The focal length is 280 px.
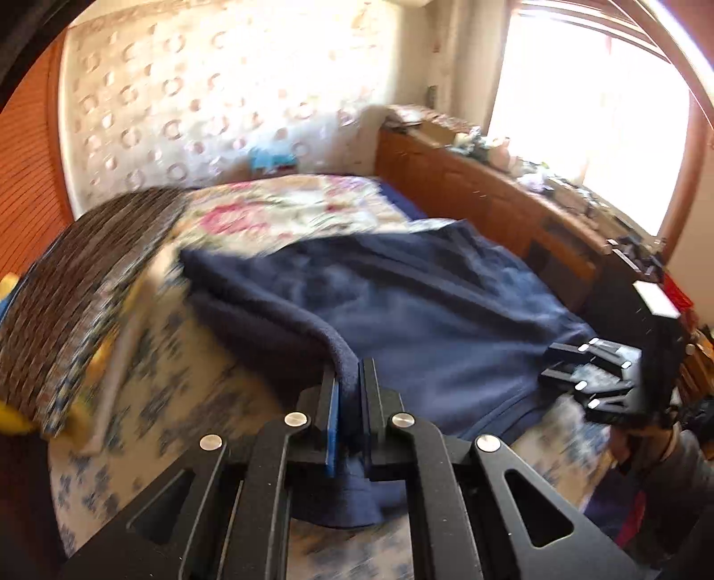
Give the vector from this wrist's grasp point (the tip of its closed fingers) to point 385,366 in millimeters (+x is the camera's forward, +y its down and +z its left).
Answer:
(95, 20, -28)

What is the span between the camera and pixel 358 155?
1.995m

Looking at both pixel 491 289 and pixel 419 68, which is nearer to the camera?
pixel 491 289

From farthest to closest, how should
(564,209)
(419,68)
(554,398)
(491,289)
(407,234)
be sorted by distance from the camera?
(419,68)
(564,209)
(407,234)
(491,289)
(554,398)

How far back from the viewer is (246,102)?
1.406 meters

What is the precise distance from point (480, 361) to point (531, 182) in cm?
141.4

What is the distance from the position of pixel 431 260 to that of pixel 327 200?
0.928 metres

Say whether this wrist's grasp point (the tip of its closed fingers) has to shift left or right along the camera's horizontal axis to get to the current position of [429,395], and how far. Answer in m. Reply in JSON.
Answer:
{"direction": "right", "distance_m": 0.063}

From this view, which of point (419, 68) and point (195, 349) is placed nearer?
point (195, 349)

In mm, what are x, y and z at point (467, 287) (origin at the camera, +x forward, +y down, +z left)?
(322, -17, -144)

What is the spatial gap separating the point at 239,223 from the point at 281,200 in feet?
0.853

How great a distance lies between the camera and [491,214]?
1312 millimetres

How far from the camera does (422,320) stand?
10.71 inches

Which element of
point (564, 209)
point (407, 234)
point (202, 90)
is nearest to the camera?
point (407, 234)

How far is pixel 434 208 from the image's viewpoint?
1.680 metres

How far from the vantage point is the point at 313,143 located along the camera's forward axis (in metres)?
1.793

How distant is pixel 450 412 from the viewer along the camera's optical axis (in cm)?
19.6

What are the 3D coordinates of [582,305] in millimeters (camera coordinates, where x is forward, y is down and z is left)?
(965, 23, -1088)

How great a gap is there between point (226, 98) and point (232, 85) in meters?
0.099

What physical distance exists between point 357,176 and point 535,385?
2194 mm

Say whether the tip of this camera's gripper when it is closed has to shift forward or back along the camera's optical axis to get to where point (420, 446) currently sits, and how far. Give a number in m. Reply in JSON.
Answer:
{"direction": "back", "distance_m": 0.067}

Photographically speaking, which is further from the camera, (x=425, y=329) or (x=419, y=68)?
(x=419, y=68)

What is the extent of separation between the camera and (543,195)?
3.798 ft

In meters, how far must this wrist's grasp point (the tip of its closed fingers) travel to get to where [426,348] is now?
0.136

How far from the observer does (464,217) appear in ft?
4.855

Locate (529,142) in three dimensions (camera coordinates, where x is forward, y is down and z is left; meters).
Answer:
(1.318, -1.054, -1.183)

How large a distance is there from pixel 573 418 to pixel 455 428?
165 millimetres
